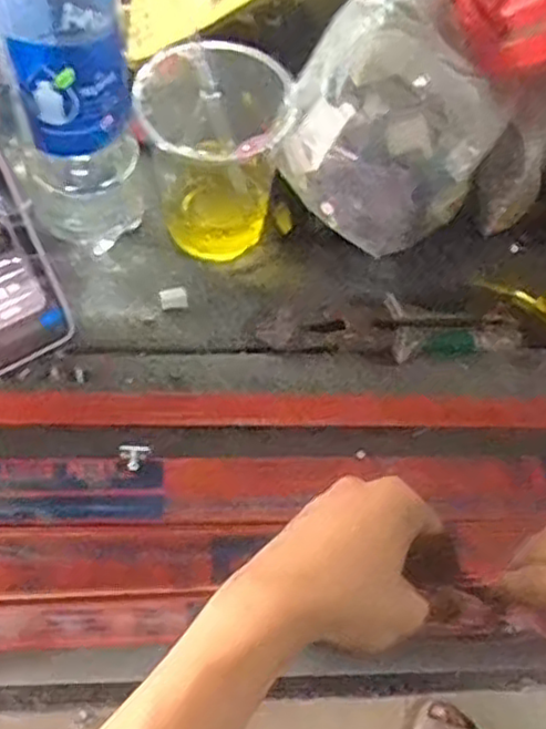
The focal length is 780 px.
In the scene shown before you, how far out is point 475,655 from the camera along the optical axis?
17.84 inches

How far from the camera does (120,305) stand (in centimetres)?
63.2

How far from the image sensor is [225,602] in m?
0.366

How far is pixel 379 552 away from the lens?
0.400 metres

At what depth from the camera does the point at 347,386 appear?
0.599 meters

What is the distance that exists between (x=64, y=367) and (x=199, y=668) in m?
0.327

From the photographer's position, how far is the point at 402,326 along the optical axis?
0.637 meters

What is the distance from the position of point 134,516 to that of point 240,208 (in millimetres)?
274

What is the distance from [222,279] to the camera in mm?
651

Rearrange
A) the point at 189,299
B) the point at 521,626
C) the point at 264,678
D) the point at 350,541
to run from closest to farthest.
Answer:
1. the point at 264,678
2. the point at 350,541
3. the point at 521,626
4. the point at 189,299

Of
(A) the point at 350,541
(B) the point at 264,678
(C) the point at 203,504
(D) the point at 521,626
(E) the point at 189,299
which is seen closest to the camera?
(B) the point at 264,678

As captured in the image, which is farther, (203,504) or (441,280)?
(441,280)

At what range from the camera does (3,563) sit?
503mm

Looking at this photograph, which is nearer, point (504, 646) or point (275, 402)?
point (504, 646)

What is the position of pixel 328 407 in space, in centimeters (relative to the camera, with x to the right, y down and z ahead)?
(4.1, 3.2, 58.1)

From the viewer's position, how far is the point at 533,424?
593 mm

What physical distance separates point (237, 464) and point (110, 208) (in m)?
0.240

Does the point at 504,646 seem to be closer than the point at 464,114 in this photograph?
Yes

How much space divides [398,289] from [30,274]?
0.302 meters

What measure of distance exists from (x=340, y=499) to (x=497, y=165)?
1.102 feet

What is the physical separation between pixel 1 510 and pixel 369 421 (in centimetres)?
26.8

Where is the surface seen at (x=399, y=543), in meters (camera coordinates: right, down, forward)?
(0.067, 0.095, 0.411)

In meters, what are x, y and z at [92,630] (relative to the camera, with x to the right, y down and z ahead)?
(-0.102, 0.151, 0.429)
